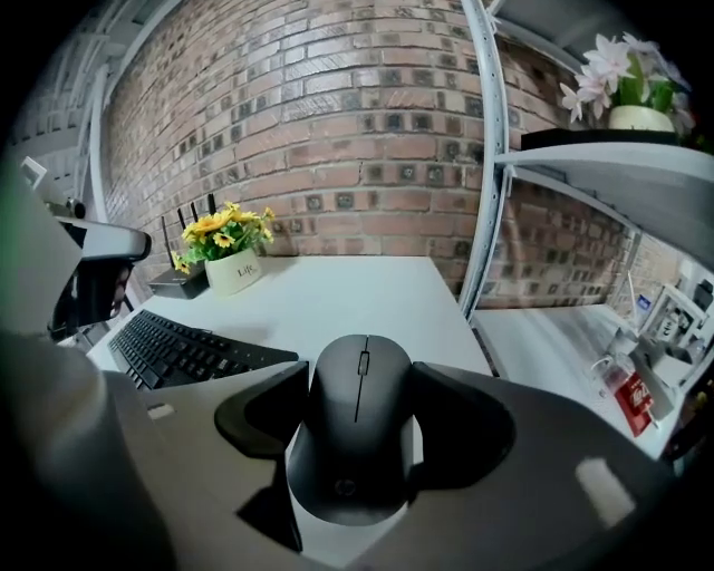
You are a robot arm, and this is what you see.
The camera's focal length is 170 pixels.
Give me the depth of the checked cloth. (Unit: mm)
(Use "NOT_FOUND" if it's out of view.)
NOT_FOUND
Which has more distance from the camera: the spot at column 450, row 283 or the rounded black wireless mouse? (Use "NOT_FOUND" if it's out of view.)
The spot at column 450, row 283.
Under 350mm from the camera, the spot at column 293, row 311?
Yes.
